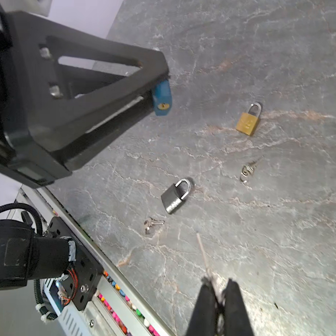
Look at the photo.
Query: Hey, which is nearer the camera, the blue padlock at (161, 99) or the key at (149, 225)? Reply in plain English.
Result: It's the blue padlock.
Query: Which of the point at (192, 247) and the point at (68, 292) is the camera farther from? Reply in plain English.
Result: Probably the point at (68, 292).
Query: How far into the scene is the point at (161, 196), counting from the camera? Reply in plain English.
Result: It's roughly 37.0 cm from the lens.
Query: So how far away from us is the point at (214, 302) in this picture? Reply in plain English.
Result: I'd estimate 8.1 cm.
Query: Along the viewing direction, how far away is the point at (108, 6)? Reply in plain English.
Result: Approximately 67.1 cm.
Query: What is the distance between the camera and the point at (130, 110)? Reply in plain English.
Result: Depth: 16.9 cm.
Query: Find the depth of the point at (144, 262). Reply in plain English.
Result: The camera is 37.9 cm from the point at (144, 262).
